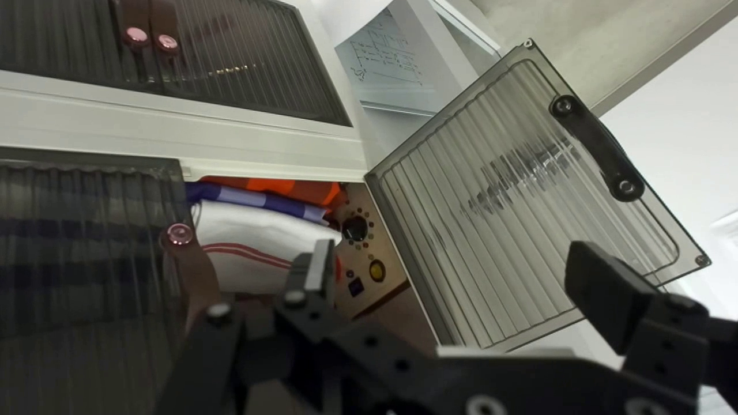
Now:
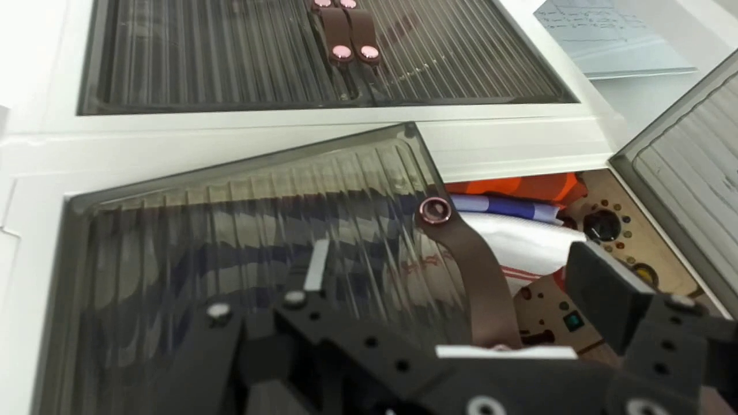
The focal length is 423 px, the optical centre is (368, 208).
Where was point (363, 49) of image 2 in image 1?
[161, 37]
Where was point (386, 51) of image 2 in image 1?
[186, 44]
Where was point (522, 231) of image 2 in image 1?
[291, 227]
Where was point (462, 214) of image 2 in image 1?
[242, 207]
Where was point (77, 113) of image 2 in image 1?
out of view
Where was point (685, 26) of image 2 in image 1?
[450, 83]
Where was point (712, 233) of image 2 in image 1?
[418, 239]
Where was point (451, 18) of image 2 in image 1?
[258, 29]
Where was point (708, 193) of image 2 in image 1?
[420, 210]
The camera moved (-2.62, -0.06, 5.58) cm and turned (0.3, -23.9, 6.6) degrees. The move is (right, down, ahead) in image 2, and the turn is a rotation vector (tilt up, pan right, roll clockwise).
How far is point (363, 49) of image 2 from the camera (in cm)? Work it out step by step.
Same point in image 1: (161, 37)
Lens distortion: small
Corrected for the turn = (161, 37) rotated by (-0.3, 23.9, -6.6) degrees = (336, 71)
Disparity in x = 336 - 363 = -27 px
Pixels from centre = 336 - 368 = -32 px
Depth = (focal length * move right - pixels from centre * move ahead) / disparity = (423 * (-2.62) - (-32) * 5.58) / (-27) = (-1108.26 - (-178.56)) / (-27) = -929.7 / (-27) = 34.4 cm
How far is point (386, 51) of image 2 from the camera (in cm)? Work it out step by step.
Same point in image 1: (186, 44)
Lens distortion: small
Corrected for the turn = (186, 44) rotated by (-0.3, 23.9, -6.6) degrees = (357, 71)
Disparity in x = 357 - 386 = -29 px
Pixels from centre = 357 - 368 = -11 px
Depth = (focal length * move right - pixels from centre * move ahead) / disparity = (423 * (-2.62) - (-11) * 5.58) / (-29) = (-1108.26 - (-61.38)) / (-29) = -1046.88 / (-29) = 36.1 cm
